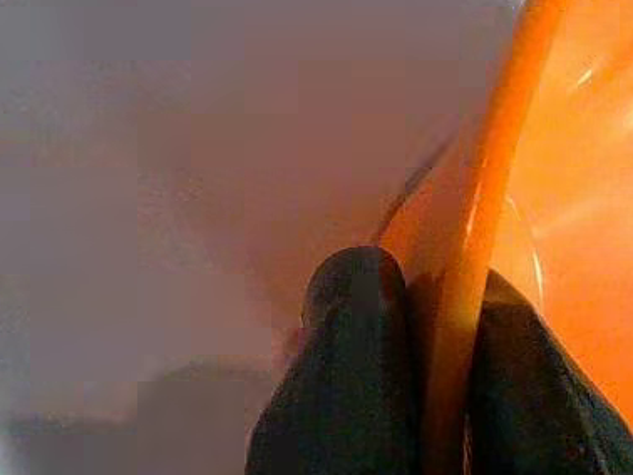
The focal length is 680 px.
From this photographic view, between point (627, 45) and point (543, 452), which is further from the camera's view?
point (627, 45)

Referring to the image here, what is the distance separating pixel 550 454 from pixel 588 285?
0.136 m

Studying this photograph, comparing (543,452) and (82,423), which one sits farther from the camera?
(82,423)

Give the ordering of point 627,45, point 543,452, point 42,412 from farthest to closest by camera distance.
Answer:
point 627,45, point 42,412, point 543,452

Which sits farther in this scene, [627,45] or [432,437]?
[627,45]

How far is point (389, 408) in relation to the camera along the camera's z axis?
0.062 m

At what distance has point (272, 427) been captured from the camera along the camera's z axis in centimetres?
6.4

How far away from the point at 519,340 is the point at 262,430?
27 mm

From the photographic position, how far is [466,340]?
69mm

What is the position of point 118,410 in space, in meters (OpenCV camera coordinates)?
(-0.029, 0.026, 0.103)

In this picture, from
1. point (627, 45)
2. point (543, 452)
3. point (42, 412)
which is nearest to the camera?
point (543, 452)

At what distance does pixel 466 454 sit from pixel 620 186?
5.26 inches

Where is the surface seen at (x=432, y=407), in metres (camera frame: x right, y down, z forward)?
(0.012, 0.017, 0.069)

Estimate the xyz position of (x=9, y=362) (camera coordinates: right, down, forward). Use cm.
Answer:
(-4.3, 1.7, 9.7)

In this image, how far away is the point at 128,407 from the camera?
0.104 m

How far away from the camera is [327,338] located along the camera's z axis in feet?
0.224

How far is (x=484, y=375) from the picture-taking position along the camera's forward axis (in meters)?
0.067

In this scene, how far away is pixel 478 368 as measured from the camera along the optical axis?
6.8 cm

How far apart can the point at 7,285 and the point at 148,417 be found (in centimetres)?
2.8

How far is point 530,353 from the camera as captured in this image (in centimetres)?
6.6

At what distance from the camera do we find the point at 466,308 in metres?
0.069
